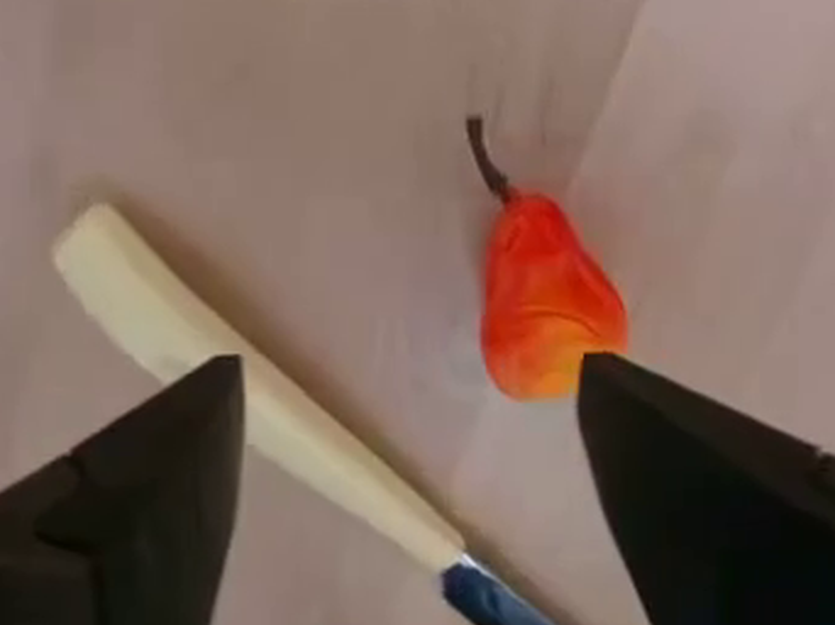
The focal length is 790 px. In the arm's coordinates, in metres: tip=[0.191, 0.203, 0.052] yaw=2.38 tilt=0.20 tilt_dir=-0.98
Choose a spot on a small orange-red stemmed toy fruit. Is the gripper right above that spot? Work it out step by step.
Small orange-red stemmed toy fruit: at (555, 318)
Spot straight below the gripper: (437, 263)
Error right in the image ≈ 0.023 m
Error up in the image ≈ -0.002 m
Image right, in the arm's axes = (cos(yaw), sin(yaw)) = (cos(2.38), sin(2.38)) = (-0.724, 0.690)
Image up, in the arm's axes = (-sin(yaw), cos(yaw)) = (-0.690, -0.724)
Move = error right × image right + error up × image up = 0.023 × (-0.724, 0.690) + (-0.002) × (-0.690, -0.724) = (-0.015, 0.017) m
Goal = tip + move = (0.191, 0.203) + (-0.015, 0.017) = (0.176, 0.220) m
Length of the move = √((-0.015)² + 0.017²) = 0.023 m
Lined up (within 0.02 m)? 0.023 ≥ 0.02, so no
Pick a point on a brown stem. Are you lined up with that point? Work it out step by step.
Brown stem: at (494, 177)
Spot straight below the gripper: (437, 263)
Error right in the image ≈ 0.010 m
Error up in the image ≈ 0.018 m
Image right, in the arm's axes = (cos(yaw), sin(yaw)) = (cos(2.38), sin(2.38)) = (-0.724, 0.690)
Image up, in the arm's axes = (-sin(yaw), cos(yaw)) = (-0.690, -0.724)
Move = error right × image right + error up × image up = 0.010 × (-0.724, 0.690) + 0.018 × (-0.690, -0.724) = (-0.020, -0.006) m
Goal = tip + move = (0.191, 0.203) + (-0.020, -0.006) = (0.171, 0.197) m
Length of the move = √((-0.020)² + (-0.006)²) = 0.021 m
Lined up (within 0.02 m)? 0.021 ≥ 0.02, so no
